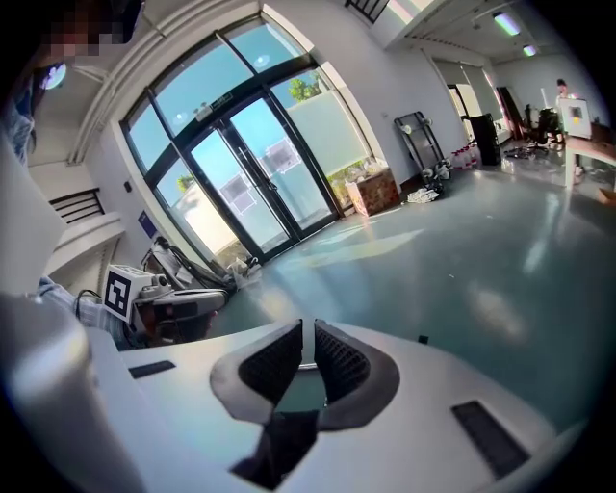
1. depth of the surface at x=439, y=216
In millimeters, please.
1146 mm
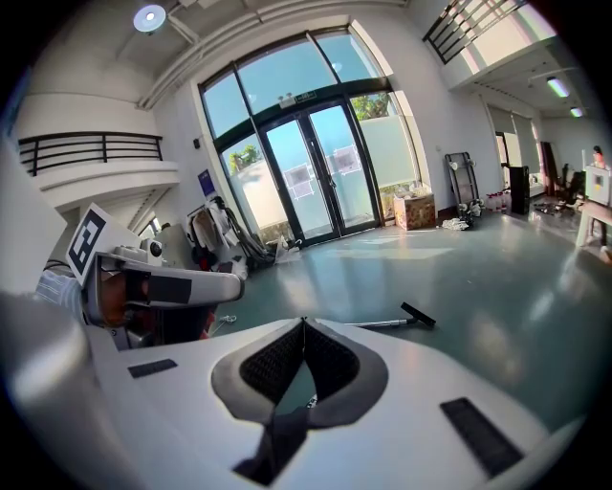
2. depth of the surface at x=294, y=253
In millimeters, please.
2773 mm
